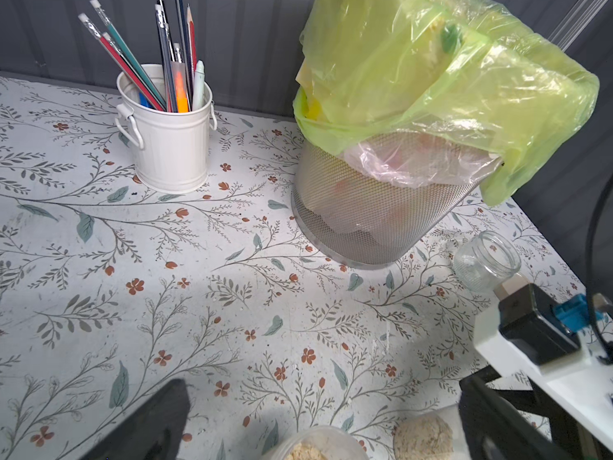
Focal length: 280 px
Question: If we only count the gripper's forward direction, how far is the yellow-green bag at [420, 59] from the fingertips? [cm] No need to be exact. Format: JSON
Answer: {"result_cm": 16}

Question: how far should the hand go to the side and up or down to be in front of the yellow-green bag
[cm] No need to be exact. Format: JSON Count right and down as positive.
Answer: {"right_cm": 7, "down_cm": -10}

